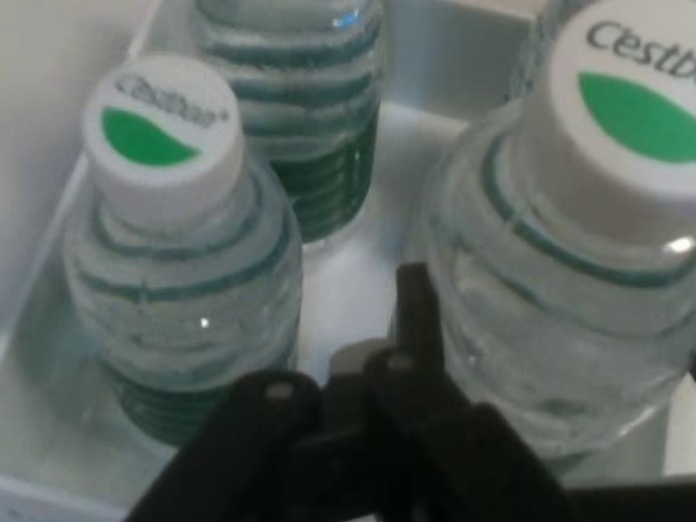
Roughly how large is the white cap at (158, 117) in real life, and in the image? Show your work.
True size ~ 3.6 cm
Edges: (146, 55), (180, 226)
Size in pixels = sqrt((180 - 146)**2 + (226 - 55)**2) = 174 px
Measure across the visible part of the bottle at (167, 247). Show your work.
True size ~ 5.6 cm
Edges: (72, 294), (283, 191)
Size in pixels = sqrt((283 - 72)**2 + (294 - 191)**2) = 235 px
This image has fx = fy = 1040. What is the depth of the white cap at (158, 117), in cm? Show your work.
Depth = focal length * true size / size in pixels = 1040 * 3.6 / 174 = 21.5 cm
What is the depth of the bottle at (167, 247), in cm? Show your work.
Depth = focal length * true size / size in pixels = 1040 * 5.6 / 235 = 24.8 cm
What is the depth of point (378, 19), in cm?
30.3
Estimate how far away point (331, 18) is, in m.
0.28
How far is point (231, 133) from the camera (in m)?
0.21
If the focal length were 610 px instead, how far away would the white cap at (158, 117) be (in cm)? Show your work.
Depth = focal length * true size / size in pixels = 610 * 3.6 / 174 = 12.6 cm
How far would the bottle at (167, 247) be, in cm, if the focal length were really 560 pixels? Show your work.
Depth = focal length * true size / size in pixels = 560 * 5.6 / 235 = 13.3 cm
